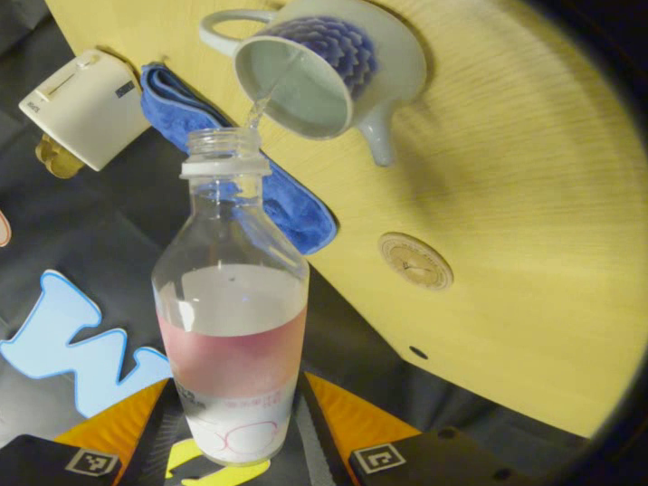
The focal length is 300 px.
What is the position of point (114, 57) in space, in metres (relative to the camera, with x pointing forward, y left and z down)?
(0.251, 0.259, -0.318)

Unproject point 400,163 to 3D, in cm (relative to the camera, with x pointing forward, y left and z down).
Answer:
(22.6, -6.6, -7.2)

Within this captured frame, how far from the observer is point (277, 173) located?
0.364 m

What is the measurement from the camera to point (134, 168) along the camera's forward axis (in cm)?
46.8

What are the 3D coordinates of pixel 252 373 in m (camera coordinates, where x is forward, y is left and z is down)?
(0.094, 0.023, 0.054)

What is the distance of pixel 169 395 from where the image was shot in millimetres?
106

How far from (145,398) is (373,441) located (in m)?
0.100

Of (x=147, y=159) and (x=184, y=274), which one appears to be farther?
(x=147, y=159)

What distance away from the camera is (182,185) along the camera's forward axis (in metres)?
0.513

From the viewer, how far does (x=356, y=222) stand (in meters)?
0.363

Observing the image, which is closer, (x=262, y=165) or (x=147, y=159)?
(x=262, y=165)

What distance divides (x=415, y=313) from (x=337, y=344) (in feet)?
0.889

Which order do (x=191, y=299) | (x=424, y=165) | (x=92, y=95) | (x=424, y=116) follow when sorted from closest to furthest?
1. (x=191, y=299)
2. (x=424, y=116)
3. (x=424, y=165)
4. (x=92, y=95)

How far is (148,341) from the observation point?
0.477m

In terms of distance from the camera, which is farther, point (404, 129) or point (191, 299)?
point (404, 129)

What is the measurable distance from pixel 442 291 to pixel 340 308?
1.150 feet

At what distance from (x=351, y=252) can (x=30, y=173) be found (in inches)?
26.61

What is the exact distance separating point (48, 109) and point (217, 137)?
14.55 inches

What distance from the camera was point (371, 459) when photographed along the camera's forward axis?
0.218 ft

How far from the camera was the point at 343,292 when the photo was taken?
2.156 feet

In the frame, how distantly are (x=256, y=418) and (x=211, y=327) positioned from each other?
61 millimetres

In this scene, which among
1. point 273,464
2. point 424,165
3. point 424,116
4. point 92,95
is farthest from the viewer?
point 273,464

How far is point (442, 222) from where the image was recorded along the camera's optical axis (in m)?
0.254
